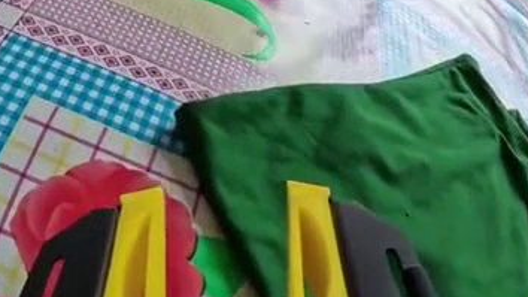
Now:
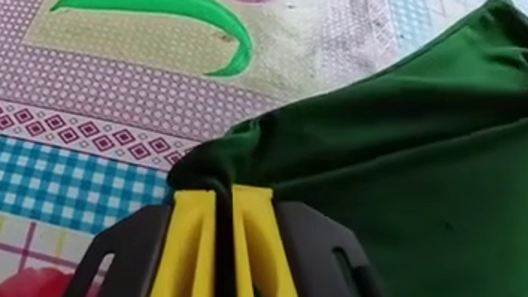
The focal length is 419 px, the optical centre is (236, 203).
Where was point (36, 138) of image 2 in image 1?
[111, 68]
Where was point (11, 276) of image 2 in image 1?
[82, 163]
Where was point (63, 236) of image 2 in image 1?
[128, 142]
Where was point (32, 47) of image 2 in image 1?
[109, 1]
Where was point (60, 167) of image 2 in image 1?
[130, 93]
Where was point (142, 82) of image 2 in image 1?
[196, 49]
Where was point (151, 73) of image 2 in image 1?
[203, 45]
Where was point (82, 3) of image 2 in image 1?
out of view
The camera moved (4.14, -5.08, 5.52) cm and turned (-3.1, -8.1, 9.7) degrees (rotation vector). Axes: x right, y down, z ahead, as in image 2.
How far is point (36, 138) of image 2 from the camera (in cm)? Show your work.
In image 1: (111, 68)
Lens distortion: too large to triangulate
Depth ~ 18.6 cm
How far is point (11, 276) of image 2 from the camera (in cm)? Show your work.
In image 1: (82, 163)
Lens distortion: too large to triangulate
Depth ~ 15.8 cm
